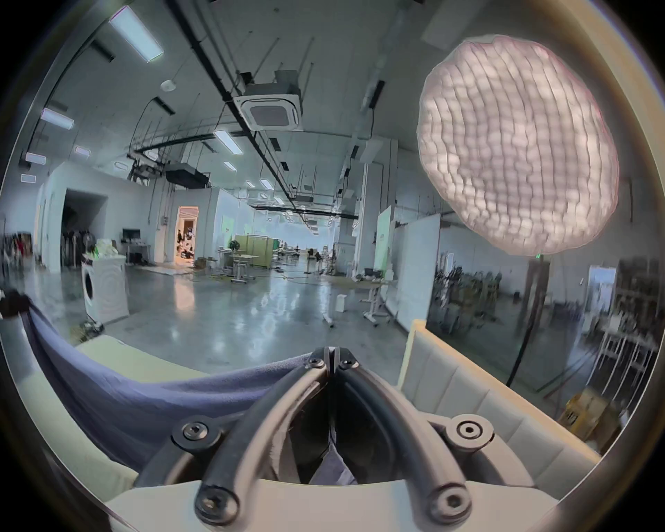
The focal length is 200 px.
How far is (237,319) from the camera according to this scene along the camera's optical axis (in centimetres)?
272.1

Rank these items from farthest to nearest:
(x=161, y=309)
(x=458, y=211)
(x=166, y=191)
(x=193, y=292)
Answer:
(x=166, y=191)
(x=193, y=292)
(x=161, y=309)
(x=458, y=211)

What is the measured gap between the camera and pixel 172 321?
84.38 inches

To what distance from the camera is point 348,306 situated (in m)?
4.163

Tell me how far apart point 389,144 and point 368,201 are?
87.40 inches

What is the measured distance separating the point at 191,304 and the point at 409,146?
25.149 feet

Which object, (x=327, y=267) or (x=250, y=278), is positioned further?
(x=327, y=267)

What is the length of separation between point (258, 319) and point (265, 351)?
39.04 inches

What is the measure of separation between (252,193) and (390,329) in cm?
696.9

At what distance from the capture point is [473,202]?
0.666 metres

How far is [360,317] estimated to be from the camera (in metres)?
3.471

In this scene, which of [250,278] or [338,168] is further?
[338,168]

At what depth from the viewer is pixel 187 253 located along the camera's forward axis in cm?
603.3

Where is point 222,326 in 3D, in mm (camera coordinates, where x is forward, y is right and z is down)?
(2408, -1552, 842)

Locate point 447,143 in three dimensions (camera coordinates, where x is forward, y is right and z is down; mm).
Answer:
(591, 451, -482)

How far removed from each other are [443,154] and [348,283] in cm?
250.4

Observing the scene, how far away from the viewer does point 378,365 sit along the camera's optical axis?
6.270ft

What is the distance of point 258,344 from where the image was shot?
2119mm

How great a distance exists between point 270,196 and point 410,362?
24.956 ft

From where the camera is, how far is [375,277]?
11.209 feet

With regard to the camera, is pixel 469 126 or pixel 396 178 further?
pixel 396 178

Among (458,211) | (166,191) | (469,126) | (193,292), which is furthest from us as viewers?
(166,191)

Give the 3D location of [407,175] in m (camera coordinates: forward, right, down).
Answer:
(6.503, 2.798, -3.401)
